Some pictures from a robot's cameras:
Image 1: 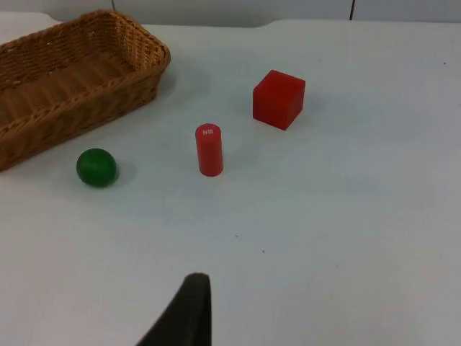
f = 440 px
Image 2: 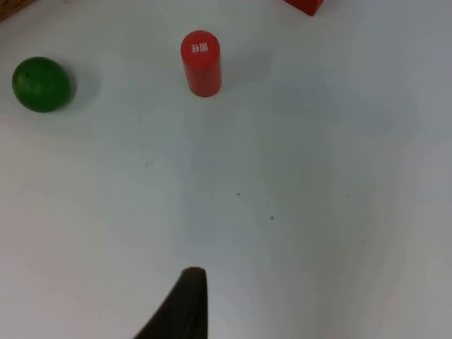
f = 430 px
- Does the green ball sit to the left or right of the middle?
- Left.
